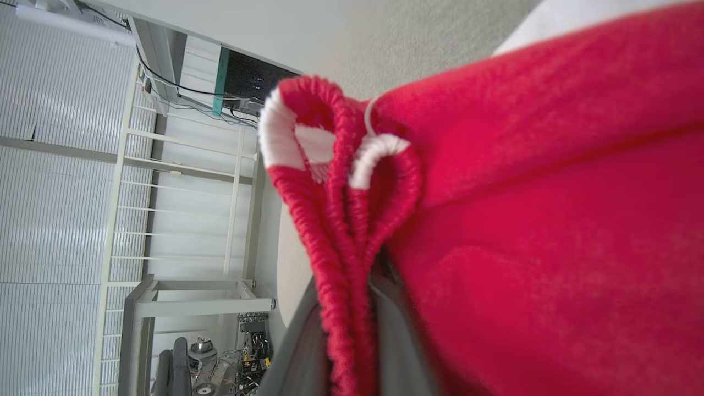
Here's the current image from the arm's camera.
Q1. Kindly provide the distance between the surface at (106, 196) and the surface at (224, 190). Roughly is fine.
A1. approx. 0.7 metres

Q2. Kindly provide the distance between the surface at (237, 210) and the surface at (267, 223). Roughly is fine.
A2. approx. 0.3 metres

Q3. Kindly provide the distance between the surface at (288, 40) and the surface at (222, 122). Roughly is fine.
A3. approx. 1.6 metres

